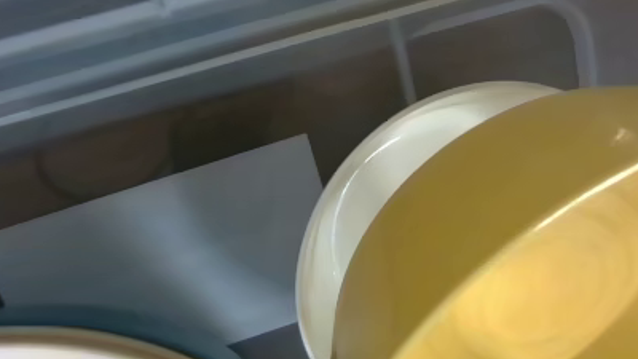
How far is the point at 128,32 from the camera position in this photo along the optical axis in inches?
7.18

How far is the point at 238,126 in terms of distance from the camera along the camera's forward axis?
0.631 feet

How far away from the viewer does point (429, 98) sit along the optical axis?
0.604 feet

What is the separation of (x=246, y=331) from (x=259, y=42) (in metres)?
0.111

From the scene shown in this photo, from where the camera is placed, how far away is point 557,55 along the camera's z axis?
7.97 inches

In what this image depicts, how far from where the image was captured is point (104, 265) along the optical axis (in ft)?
0.637

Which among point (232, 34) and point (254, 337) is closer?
point (232, 34)

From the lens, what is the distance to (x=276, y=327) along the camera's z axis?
207 mm

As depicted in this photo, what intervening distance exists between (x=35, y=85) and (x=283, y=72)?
0.085 metres

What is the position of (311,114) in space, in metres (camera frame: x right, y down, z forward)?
(-0.002, -0.024, 0.194)

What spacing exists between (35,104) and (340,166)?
0.109m

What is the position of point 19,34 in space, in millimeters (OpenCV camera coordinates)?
(-100, -48, 179)

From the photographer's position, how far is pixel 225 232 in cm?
19.7

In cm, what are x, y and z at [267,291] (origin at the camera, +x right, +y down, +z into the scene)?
(-2.0, 4.4, 20.4)

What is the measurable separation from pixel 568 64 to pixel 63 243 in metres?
0.205

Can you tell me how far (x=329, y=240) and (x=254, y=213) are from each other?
0.030m

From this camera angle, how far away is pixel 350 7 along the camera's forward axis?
0.189 meters

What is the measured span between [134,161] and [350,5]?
0.315 ft

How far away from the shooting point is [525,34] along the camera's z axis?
19.9 cm
